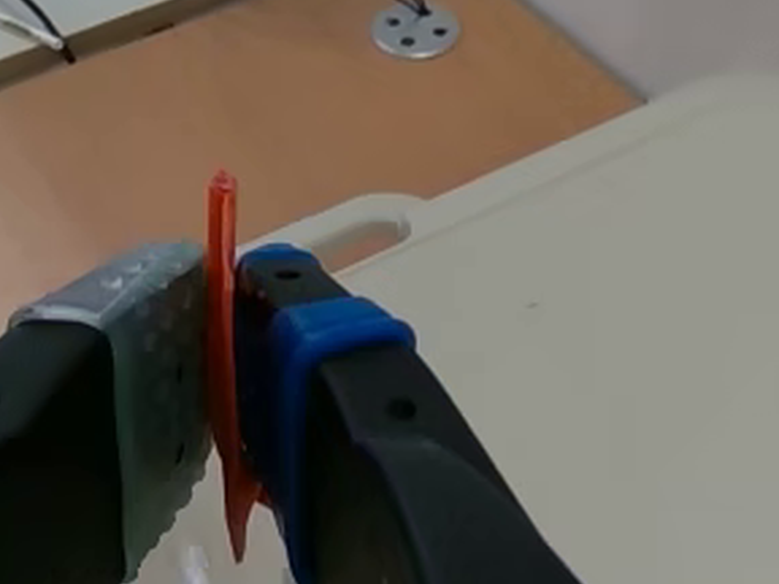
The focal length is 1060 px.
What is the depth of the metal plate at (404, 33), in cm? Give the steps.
Physical size ≈ 7.2 cm
Edges: (374, 32), (458, 32)
Size in pixels = 458 - 374 = 84 px
Depth = focal length · physical size / size in pixels = 1060 · 7.2 / 84 = 90.9 cm
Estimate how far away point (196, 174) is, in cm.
80.9
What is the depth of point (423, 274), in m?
0.448
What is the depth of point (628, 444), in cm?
39.2
